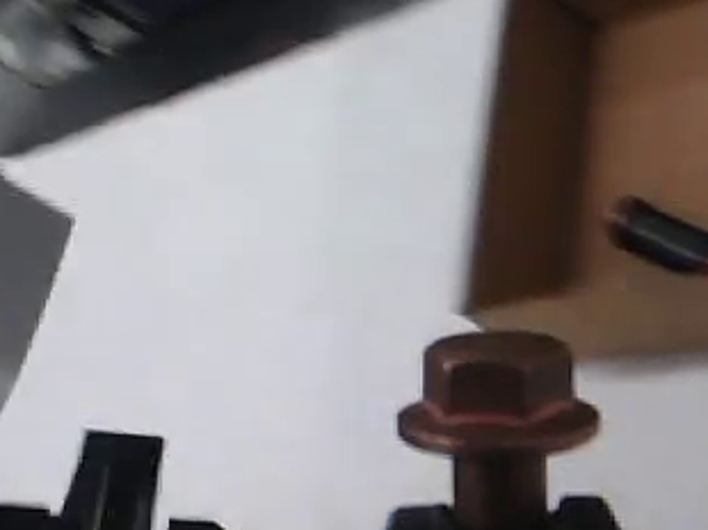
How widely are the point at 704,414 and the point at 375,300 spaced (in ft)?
0.491

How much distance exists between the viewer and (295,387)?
481 mm

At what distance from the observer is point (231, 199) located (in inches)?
22.33

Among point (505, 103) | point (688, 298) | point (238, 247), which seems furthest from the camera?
point (238, 247)

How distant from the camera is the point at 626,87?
0.434 m

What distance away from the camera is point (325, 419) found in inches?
18.12

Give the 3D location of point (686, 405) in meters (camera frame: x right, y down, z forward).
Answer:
(0.116, 0.049, 0.383)

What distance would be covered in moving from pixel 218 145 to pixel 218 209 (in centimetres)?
4.3

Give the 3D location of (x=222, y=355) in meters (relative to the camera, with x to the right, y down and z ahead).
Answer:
(-0.059, 0.041, 0.523)

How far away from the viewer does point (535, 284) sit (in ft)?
1.311

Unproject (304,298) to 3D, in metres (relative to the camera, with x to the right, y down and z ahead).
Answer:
(-0.021, 0.015, 0.500)

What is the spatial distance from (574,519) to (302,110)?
46.4 cm

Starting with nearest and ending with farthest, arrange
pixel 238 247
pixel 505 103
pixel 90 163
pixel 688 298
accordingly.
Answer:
1. pixel 688 298
2. pixel 505 103
3. pixel 238 247
4. pixel 90 163

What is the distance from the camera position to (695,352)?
379mm

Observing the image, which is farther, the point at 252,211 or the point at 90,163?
the point at 90,163

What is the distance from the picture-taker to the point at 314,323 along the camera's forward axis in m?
0.489

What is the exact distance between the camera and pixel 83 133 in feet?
2.336

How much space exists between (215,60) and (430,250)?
23.5cm

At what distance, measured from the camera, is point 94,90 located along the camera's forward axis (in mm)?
723

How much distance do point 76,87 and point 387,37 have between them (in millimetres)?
283

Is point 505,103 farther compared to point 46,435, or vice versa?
point 46,435

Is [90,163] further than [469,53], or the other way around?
[90,163]

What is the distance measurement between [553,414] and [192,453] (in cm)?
41.9
